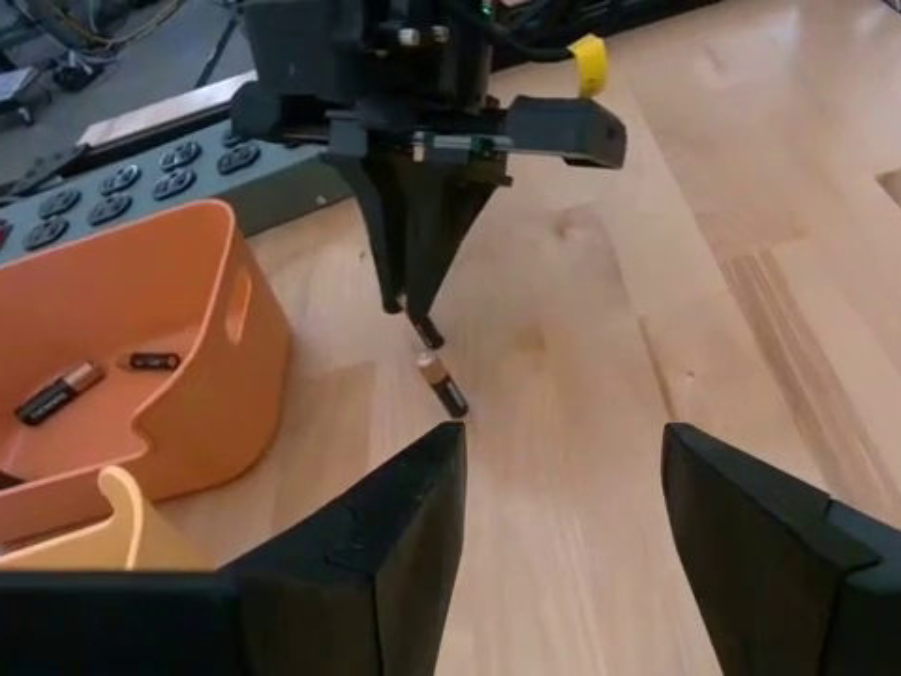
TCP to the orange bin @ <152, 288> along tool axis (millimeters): 247
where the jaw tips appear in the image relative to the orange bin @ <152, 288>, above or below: below
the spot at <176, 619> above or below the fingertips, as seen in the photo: below
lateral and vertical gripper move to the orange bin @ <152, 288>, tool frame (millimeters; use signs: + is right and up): [-226, -35]
